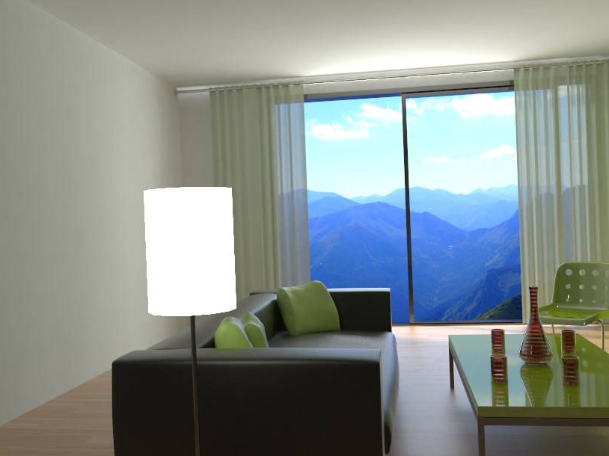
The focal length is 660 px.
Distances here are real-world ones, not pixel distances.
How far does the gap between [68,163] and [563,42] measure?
4.36m

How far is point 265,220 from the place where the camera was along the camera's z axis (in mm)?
7030

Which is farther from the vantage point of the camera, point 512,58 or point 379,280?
point 379,280

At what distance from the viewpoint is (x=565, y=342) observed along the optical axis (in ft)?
12.0

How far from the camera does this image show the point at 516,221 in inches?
494

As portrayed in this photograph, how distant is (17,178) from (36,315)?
0.89m

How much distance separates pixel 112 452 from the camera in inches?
131

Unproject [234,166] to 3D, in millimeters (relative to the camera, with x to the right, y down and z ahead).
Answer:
(-746, -657, 7055)

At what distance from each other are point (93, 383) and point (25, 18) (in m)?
2.58

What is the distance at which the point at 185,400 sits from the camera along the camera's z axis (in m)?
2.44

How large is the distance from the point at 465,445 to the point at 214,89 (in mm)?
4882

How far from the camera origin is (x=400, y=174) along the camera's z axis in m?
13.0

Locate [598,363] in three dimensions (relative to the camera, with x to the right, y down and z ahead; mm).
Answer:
(1492, 690, 3393)

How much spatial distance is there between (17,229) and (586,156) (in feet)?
17.0

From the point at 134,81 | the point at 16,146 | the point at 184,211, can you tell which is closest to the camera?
the point at 184,211

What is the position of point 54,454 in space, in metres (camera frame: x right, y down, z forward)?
(-1.25, 1.14, 3.32)

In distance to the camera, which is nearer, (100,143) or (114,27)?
(114,27)

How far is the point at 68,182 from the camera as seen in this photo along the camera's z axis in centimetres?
475

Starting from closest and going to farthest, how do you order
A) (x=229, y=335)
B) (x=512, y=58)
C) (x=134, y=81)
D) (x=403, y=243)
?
(x=229, y=335) → (x=134, y=81) → (x=512, y=58) → (x=403, y=243)

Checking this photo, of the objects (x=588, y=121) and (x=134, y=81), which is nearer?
(x=134, y=81)

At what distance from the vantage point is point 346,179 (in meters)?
13.1

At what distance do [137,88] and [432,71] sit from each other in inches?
117

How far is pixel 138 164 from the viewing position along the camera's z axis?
238 inches
